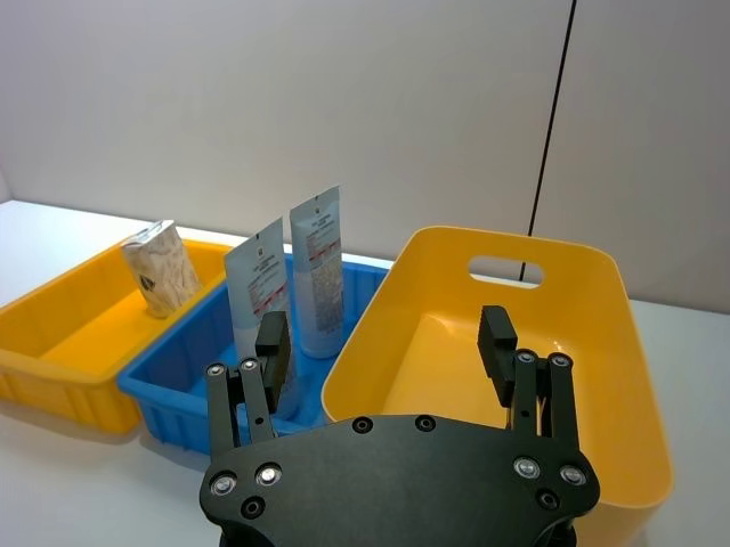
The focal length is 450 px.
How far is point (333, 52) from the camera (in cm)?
56.1
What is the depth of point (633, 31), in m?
0.461
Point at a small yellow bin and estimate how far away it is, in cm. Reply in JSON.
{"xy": [57, 341], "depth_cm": 49.0}
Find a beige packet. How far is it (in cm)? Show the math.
Position in the image: (160, 268)
Endpoints: (136, 281), (189, 256)
Size in pixels = √((189 − 136)² + (281 − 256)²) = 59 px
Actual size ≈ 6.2 cm
Distance = focal length × actual size / size in pixels = 450 × 6.2 / 59 = 47.3 cm
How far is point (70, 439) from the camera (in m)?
0.383
